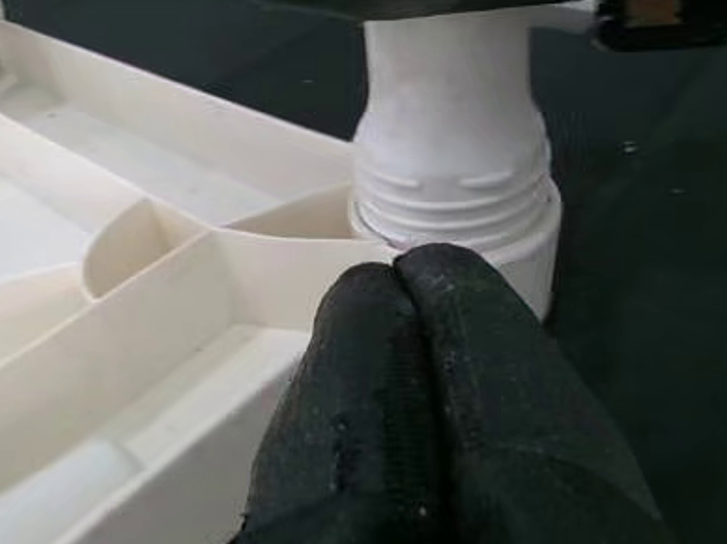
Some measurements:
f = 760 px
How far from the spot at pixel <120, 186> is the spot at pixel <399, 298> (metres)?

0.138 metres

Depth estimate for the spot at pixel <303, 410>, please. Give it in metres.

0.066 metres

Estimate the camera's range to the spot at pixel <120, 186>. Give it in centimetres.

19.6 centimetres

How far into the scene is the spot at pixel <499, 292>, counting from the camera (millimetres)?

79 millimetres

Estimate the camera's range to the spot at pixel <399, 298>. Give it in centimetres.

7.9 centimetres

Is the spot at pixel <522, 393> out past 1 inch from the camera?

yes

